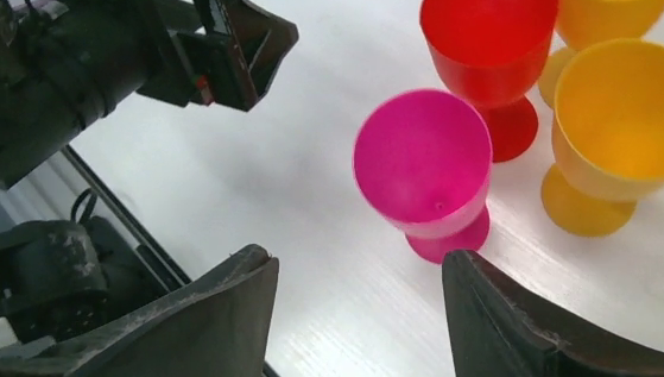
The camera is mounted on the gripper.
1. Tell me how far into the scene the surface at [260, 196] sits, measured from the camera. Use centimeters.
Approximately 51.1 centimeters.
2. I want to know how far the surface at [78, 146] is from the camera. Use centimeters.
Approximately 60.8 centimeters.
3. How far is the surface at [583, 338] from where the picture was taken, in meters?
Approximately 0.079 meters.
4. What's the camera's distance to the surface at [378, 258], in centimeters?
Approximately 45.5 centimeters.
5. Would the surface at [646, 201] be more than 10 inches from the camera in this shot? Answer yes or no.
Yes.
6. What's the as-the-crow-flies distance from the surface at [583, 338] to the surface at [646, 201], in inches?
Approximately 15.1 inches.
